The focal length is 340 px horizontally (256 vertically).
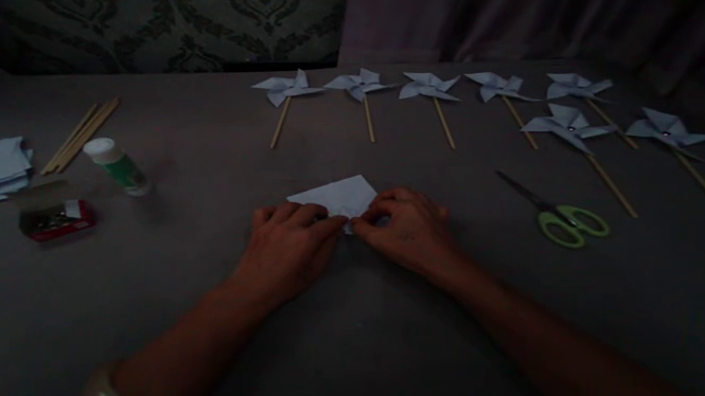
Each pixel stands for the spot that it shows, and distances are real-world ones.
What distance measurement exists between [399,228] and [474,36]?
576 mm

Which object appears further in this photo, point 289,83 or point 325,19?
point 325,19

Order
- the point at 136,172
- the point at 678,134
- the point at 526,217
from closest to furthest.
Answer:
the point at 136,172 → the point at 526,217 → the point at 678,134

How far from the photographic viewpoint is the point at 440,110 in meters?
0.53

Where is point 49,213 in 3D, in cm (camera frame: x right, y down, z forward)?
(-33.3, 2.3, 35.2)

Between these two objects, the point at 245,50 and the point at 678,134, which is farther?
the point at 245,50

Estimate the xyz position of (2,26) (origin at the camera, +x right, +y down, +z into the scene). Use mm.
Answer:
(-692, -446, 550)

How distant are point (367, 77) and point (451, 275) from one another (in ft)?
1.49

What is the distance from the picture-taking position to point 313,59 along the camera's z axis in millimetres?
718

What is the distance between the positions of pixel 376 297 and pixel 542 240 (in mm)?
189

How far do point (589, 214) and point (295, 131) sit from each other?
1.241 ft

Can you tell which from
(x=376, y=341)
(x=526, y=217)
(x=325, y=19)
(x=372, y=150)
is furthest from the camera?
(x=325, y=19)

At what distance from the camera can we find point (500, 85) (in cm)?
57.7

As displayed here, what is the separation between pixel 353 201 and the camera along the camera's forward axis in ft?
1.30

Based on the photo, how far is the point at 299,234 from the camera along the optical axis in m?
0.30

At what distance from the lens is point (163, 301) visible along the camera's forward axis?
11.31 inches

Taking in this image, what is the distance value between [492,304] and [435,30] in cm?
60.4

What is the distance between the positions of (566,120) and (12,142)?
0.80m

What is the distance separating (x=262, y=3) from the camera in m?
0.58

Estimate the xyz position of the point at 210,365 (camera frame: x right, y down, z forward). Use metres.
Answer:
(-0.104, 0.159, 0.266)

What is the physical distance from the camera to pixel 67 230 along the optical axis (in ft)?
1.12

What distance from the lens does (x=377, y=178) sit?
0.43 meters

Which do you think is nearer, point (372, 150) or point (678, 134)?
point (372, 150)
